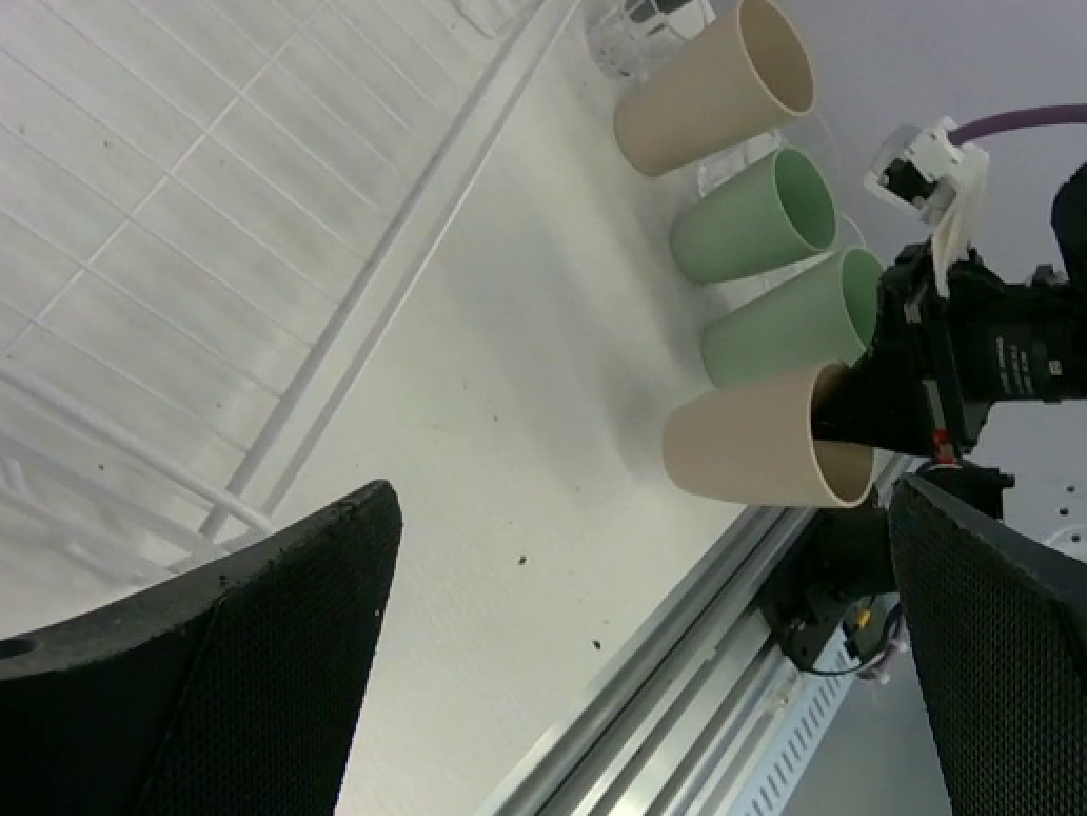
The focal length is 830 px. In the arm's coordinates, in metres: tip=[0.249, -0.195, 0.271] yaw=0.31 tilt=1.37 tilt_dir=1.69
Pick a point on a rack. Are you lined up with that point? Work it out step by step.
Rack: at (239, 91)
Where the gripper would land if it went straight down: (181, 634)
Error right in the picture: about -0.030 m, after correcting for the viewing angle (in raw pixels, the point is right of the landing spot)
Error up in the picture: about 0.253 m
Picture right, in the arm's axes = (cos(yaw), sin(yaw)) = (cos(0.31), sin(0.31)) = (0.952, 0.305)
Picture up, in the arm's axes = (-sin(yaw), cos(yaw)) = (-0.305, 0.952)
Move = error right * picture right + error up * picture up = -0.030 * (0.952, 0.305) + 0.253 * (-0.305, 0.952) = (-0.106, 0.232) m
Target = tip + move = (0.249, -0.195) + (-0.106, 0.232) = (0.143, 0.037) m
Distance to move = sqrt((-0.106)^2 + 0.232^2) = 0.255 m
Lined up (within 0.02 m)? 0.255 >= 0.02, so no
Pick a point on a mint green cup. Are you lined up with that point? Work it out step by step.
Mint green cup: at (767, 218)
Where the gripper would land if it went straight down: (181, 634)
Error right in the picture: about 0.276 m
Error up in the picture: about 0.284 m
Picture right, in the arm's axes = (cos(yaw), sin(yaw)) = (cos(0.31), sin(0.31)) = (0.952, 0.305)
Picture up, in the arm's axes = (-sin(yaw), cos(yaw)) = (-0.305, 0.952)
Move = error right * picture right + error up * picture up = 0.276 * (0.952, 0.305) + 0.284 * (-0.305, 0.952) = (0.176, 0.355) m
Target = tip + move = (0.249, -0.195) + (0.176, 0.355) = (0.425, 0.160) m
Distance to move = sqrt(0.176^2 + 0.355^2) = 0.396 m
Lined up (within 0.02 m)? 0.396 >= 0.02, so no
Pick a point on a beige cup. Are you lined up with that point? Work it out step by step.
Beige cup: at (744, 81)
Where the gripper would land if it went straight down: (181, 634)
Error right in the picture: about 0.221 m
Error up in the picture: about 0.346 m
Picture right, in the arm's axes = (cos(yaw), sin(yaw)) = (cos(0.31), sin(0.31)) = (0.952, 0.305)
Picture up, in the arm's axes = (-sin(yaw), cos(yaw)) = (-0.305, 0.952)
Move = error right * picture right + error up * picture up = 0.221 * (0.952, 0.305) + 0.346 * (-0.305, 0.952) = (0.105, 0.397) m
Target = tip + move = (0.249, -0.195) + (0.105, 0.397) = (0.354, 0.202) m
Distance to move = sqrt(0.105^2 + 0.397^2) = 0.411 m
Lined up (within 0.02 m)? 0.411 >= 0.02, so no
